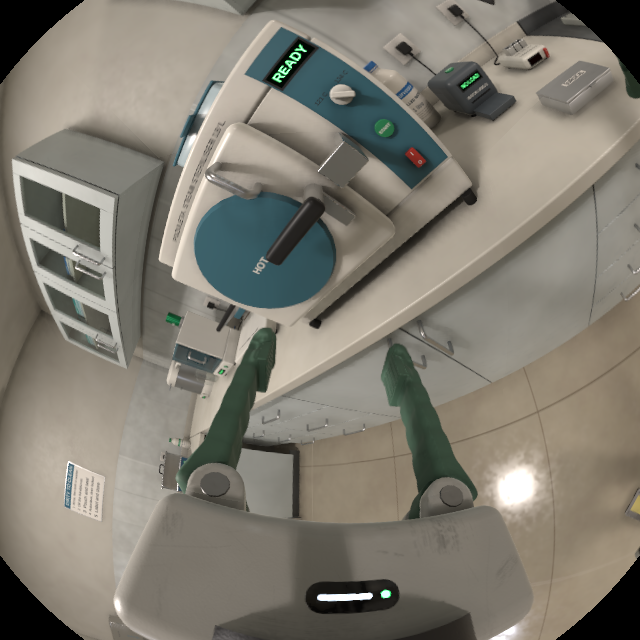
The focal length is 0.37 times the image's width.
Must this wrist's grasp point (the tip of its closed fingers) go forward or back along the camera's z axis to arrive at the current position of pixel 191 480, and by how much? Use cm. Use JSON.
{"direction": "back", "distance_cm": 12.1}

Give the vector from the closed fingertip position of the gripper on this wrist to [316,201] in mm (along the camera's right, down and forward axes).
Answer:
(-12, -150, 53)

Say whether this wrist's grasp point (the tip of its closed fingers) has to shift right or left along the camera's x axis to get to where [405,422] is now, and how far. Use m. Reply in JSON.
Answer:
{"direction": "right", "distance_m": 0.040}

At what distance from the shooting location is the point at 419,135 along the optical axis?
231mm

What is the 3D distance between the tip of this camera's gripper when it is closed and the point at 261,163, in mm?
235

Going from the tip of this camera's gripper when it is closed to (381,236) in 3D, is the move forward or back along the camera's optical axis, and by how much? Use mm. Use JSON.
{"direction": "forward", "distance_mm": 150}

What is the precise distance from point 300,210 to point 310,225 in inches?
0.81

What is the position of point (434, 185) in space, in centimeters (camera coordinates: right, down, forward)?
(17.1, -20.1, 29.1)

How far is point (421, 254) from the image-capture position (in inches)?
14.46

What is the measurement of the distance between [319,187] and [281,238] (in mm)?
79

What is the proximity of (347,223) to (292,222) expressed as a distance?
8.2 cm

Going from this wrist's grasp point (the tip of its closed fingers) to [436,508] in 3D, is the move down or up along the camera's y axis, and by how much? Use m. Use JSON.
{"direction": "down", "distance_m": 0.032}

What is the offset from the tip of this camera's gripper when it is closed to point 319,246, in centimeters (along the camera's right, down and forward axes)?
(-0.9, -13.2, 15.5)

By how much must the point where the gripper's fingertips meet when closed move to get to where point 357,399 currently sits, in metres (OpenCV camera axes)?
(0.127, 0.258, 0.646)

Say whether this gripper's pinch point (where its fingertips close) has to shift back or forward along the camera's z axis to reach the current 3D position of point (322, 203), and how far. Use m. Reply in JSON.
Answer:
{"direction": "forward", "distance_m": 0.058}

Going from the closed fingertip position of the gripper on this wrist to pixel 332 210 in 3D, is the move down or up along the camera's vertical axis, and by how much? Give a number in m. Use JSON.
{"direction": "up", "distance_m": 0.163}

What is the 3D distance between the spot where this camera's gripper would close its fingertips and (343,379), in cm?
51.7

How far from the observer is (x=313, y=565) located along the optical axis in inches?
1.22

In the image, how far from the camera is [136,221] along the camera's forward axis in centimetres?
65.4

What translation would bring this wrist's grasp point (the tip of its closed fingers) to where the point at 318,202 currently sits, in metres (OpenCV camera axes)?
(-0.010, -0.150, 0.054)
